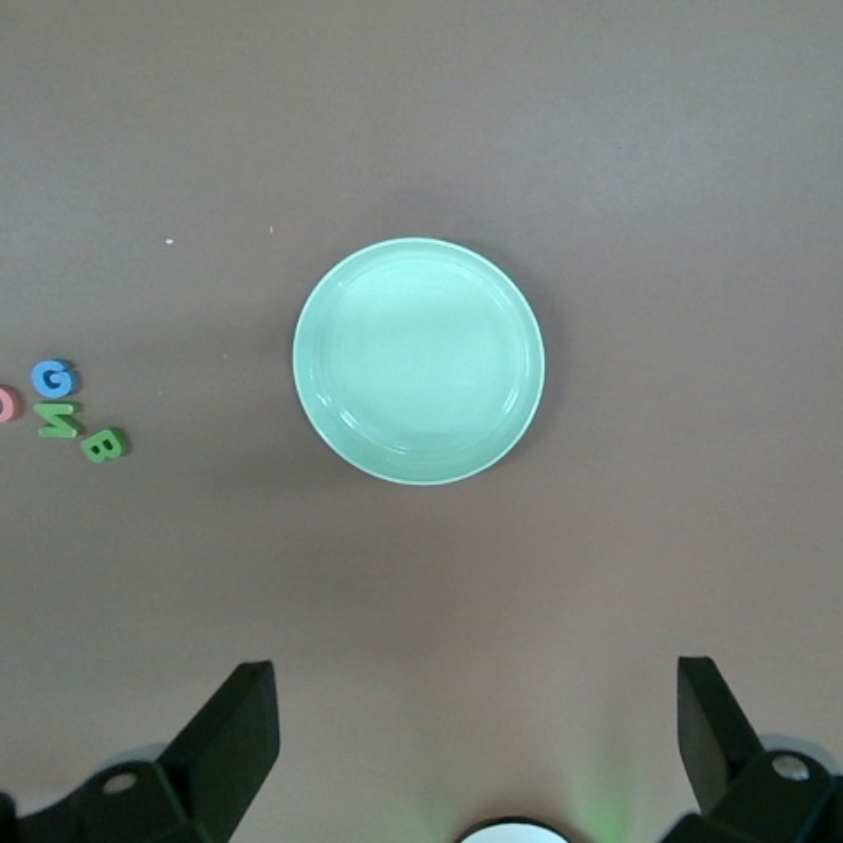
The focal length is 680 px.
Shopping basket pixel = not found
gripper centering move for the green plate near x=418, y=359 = left by 7 cm, up by 7 cm
